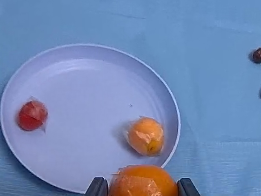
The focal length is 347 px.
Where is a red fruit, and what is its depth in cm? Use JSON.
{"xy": [32, 116], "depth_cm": 35.0}
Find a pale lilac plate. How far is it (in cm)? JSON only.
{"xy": [71, 164], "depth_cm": 35.0}
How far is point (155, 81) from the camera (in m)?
0.424
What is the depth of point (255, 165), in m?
0.407
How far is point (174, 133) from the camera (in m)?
0.384
